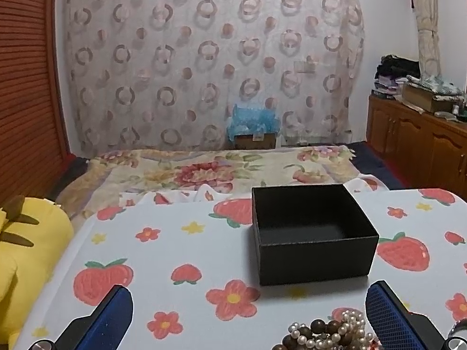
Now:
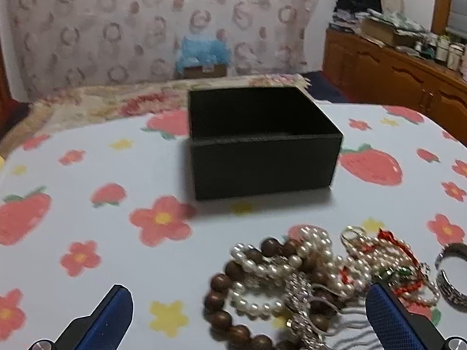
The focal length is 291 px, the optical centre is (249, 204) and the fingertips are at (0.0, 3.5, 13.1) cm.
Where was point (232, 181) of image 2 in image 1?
[290, 272]
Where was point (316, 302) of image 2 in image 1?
out of view
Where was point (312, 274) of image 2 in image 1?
[348, 346]
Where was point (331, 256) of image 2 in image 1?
[363, 333]
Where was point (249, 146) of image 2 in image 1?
[304, 246]
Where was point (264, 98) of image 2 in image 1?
[315, 194]
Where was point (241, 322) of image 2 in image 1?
out of view
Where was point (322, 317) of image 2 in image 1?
out of view
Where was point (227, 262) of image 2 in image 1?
[285, 336]
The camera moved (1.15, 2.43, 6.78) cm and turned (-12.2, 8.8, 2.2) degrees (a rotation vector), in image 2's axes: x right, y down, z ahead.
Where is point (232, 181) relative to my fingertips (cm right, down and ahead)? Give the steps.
Same point in image 1: (290, 272)
Lens distortion: too large to triangulate
Estimated depth ~ 24.0 cm
Right of the camera = (x - centre x) * depth / focal length = (232 - 249) * 24.0 / 291 = -1.4 cm
Down from the camera = (y - centre y) * depth / focal length = (181 - 204) * 24.0 / 291 = -1.9 cm
From the fingertips = (right, down, depth) - fingertips = (-1.4, -1.9, 24.0) - (0.0, 3.5, 13.1) = (-1.4, -5.4, 10.9) cm
Between the fingers? no
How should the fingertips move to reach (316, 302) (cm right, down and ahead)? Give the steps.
Same point in image 1: out of view, so can't triangulate
Estimated depth ~ 16.2 cm
Right of the camera ~ 4.0 cm
Down from the camera ~ 5.8 cm
From the fingertips = (right, down, depth) - fingertips = (4.0, 5.8, 16.2) - (0.0, 3.5, 13.1) = (4.0, 2.3, 3.1) cm
Between the fingers? no
